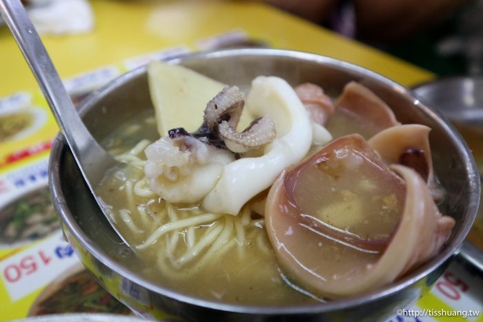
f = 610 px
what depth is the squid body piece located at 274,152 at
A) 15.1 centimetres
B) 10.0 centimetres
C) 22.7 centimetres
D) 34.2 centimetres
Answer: C
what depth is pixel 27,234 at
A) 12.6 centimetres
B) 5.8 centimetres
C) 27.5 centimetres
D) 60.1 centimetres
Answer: C
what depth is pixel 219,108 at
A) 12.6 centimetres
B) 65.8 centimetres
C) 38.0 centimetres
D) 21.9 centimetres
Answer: D
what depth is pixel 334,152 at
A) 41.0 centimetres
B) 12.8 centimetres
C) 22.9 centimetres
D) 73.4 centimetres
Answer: C
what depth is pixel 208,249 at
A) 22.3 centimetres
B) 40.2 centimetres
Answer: A
